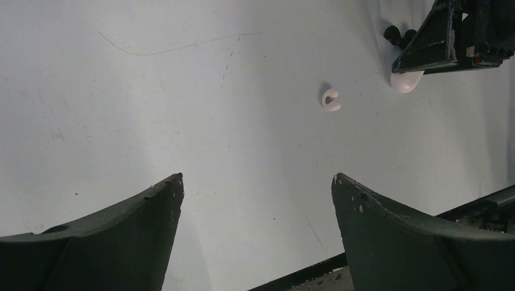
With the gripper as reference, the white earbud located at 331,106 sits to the right.
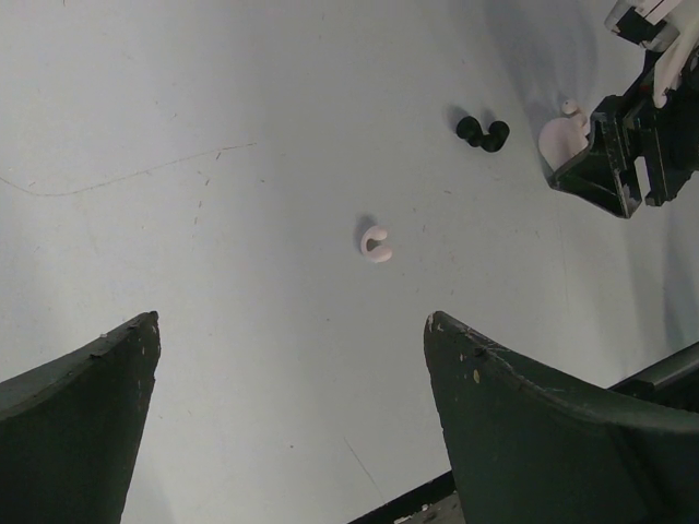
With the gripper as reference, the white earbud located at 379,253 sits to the right.
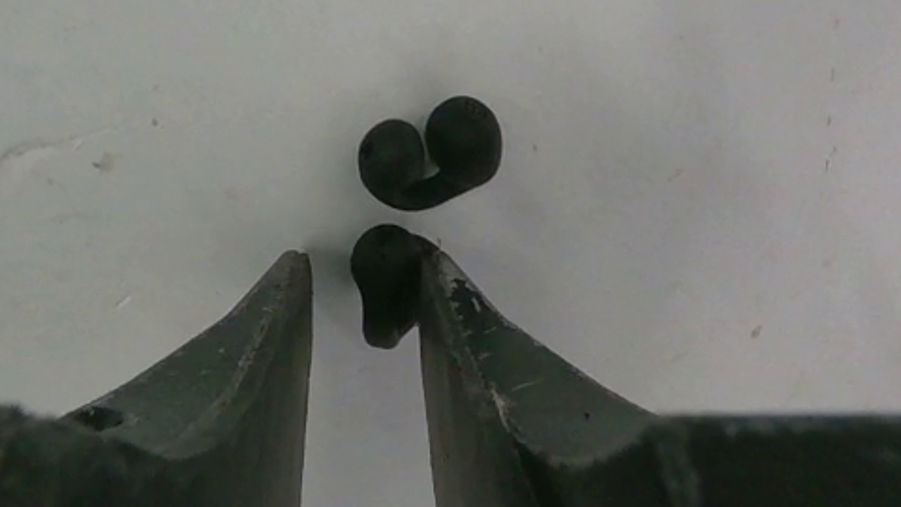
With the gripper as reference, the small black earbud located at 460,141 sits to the right.
